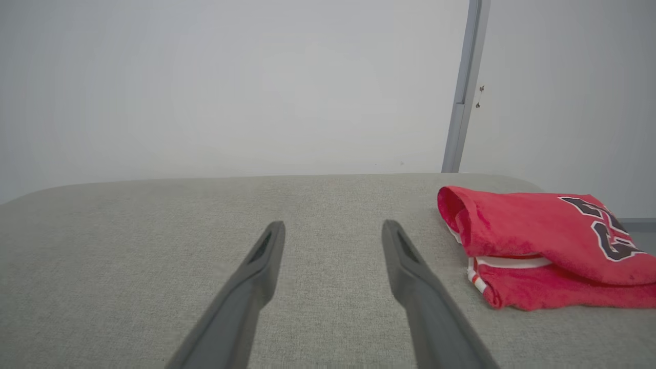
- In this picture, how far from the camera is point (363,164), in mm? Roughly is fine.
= 655
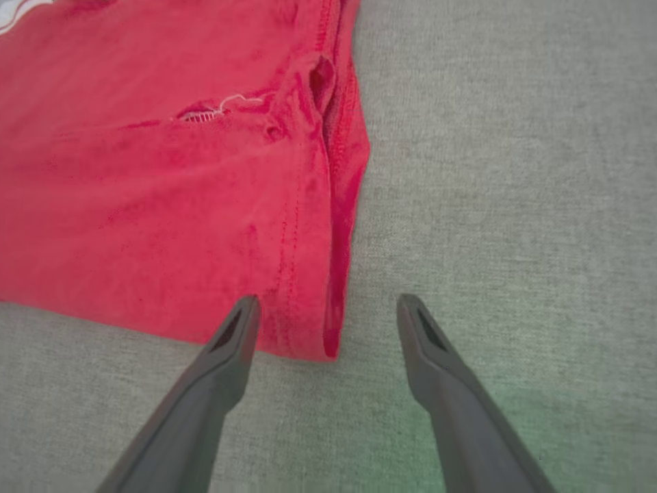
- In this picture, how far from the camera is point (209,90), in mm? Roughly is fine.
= 174
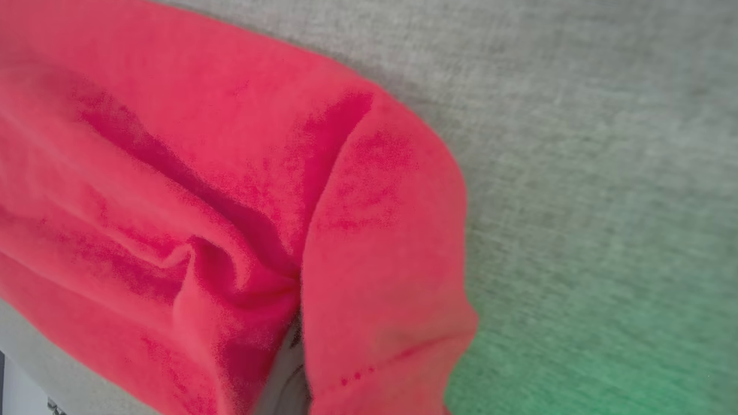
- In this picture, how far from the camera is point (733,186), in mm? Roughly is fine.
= 70
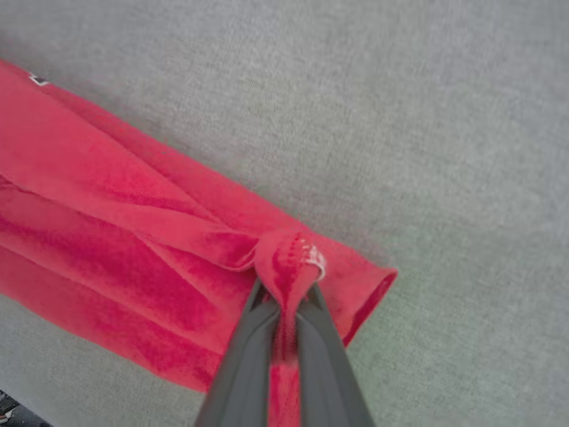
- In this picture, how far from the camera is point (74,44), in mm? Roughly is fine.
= 179
